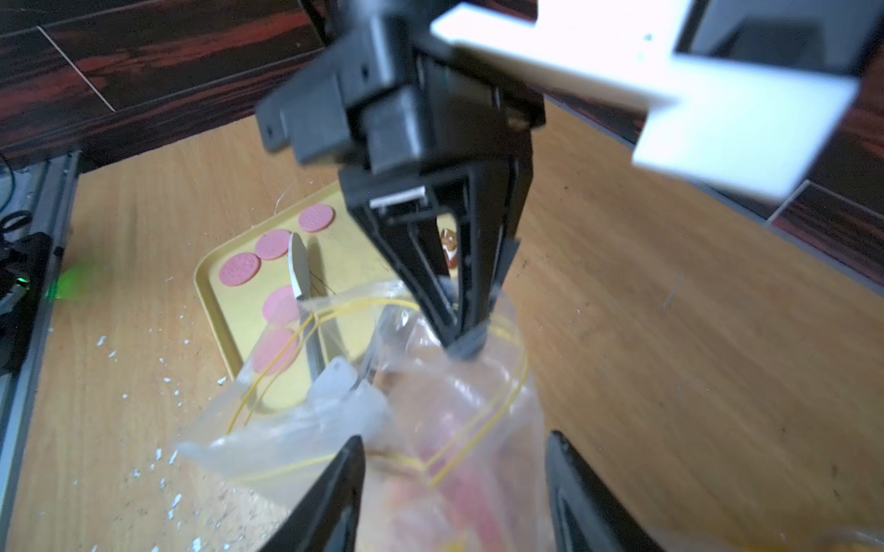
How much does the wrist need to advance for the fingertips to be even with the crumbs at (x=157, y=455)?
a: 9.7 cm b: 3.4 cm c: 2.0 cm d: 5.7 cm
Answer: a: 9.7 cm
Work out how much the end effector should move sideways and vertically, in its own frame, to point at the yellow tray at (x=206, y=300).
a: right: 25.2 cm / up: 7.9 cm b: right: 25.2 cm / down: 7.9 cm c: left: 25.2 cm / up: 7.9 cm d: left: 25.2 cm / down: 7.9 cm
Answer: d: left: 25.2 cm / down: 7.9 cm
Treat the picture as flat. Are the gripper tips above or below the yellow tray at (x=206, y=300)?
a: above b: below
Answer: b: below
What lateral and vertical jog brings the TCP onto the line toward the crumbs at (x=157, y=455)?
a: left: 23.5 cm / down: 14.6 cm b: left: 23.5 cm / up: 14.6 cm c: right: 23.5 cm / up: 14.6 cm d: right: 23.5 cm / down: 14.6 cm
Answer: a: left: 23.5 cm / down: 14.6 cm
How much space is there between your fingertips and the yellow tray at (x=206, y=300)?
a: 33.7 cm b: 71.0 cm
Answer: a: 33.7 cm
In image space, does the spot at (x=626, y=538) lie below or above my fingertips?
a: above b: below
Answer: b: below
